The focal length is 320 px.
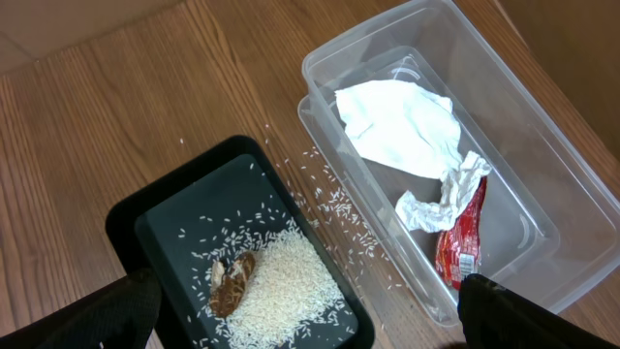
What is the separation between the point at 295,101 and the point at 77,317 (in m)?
0.381

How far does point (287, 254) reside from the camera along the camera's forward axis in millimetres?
367

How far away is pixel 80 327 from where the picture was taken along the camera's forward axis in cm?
6.4

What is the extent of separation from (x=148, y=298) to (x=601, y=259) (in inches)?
14.72

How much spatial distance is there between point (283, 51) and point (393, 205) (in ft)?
0.846

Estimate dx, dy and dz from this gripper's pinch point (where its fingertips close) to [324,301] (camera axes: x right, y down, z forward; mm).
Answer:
(15, 108, 261)

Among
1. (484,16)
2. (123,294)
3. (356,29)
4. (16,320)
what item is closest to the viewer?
(123,294)

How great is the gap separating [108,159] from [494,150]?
1.627 ft

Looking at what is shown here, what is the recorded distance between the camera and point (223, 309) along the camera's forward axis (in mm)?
331

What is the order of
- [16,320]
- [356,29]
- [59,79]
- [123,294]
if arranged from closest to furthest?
[123,294], [356,29], [16,320], [59,79]

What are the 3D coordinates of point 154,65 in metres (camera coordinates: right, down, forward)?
(-0.215, -0.151, 0.428)

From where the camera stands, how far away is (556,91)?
0.441m

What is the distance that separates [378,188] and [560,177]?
215mm

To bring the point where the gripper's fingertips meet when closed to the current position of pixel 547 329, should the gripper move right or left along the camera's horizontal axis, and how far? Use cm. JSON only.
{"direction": "right", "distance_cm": 4.8}

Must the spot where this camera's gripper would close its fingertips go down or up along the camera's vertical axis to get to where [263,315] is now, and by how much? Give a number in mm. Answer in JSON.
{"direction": "down", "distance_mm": 122}

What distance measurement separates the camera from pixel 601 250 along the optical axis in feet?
0.976

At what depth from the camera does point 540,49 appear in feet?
1.481

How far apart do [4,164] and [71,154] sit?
0.262 feet

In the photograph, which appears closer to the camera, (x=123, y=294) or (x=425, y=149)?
(x=123, y=294)

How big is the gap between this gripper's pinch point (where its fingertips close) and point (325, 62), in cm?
27.5

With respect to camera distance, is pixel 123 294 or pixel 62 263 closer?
pixel 123 294

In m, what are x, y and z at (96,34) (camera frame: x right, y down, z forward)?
(-0.299, -0.197, 0.433)

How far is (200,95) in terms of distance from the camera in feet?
1.374

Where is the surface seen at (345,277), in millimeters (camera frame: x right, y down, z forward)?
(39, 118, 366)

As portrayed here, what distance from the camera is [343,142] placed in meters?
0.313

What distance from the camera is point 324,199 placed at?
389 millimetres

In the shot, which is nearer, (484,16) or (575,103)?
(575,103)
